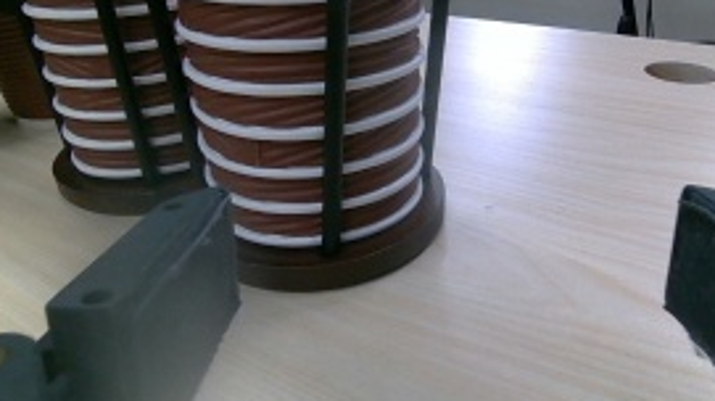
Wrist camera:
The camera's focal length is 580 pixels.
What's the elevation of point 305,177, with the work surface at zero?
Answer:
Its height is 4.3 cm.
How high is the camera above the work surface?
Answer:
The camera is at 13.5 cm.
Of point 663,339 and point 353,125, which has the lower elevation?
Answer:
Point 663,339 is lower.
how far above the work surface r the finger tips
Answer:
The tips are 7.5 cm up.
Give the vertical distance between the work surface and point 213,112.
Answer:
It's 6.3 cm up.
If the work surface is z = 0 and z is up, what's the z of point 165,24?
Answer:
It's 8.7 cm up.
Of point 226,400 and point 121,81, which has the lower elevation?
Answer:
Point 226,400 is lower.
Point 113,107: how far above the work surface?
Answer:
Its height is 4.8 cm.
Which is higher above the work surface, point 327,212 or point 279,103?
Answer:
It's point 279,103.
